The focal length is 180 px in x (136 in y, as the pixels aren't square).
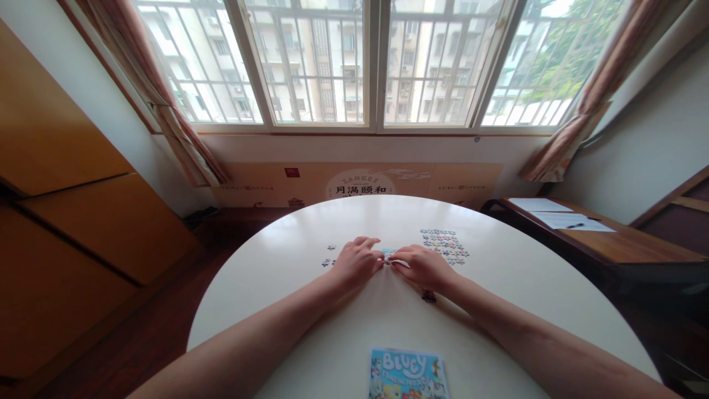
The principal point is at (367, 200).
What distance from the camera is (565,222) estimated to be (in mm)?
1013

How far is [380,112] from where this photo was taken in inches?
47.09

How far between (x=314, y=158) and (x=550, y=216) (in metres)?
1.631

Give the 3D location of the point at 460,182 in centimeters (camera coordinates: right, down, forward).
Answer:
(80.3, -20.0, 152.3)

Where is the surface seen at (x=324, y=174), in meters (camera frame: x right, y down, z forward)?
(-0.344, -0.273, 1.418)

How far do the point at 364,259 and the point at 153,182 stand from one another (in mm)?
1865

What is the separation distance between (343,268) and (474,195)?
1.664 m

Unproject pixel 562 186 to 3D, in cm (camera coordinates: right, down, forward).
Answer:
(150.5, -13.9, 136.2)

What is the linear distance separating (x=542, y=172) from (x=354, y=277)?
5.777 feet

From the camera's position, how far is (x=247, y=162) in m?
1.340

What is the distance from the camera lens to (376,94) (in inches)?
44.72

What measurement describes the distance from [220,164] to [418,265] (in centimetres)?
166.3

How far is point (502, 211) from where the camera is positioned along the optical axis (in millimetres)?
1277

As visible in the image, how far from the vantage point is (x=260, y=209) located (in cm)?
156.5

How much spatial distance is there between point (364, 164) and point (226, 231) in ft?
4.200

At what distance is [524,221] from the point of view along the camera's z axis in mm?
1084

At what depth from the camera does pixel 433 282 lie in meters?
0.301

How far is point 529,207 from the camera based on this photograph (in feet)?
3.930
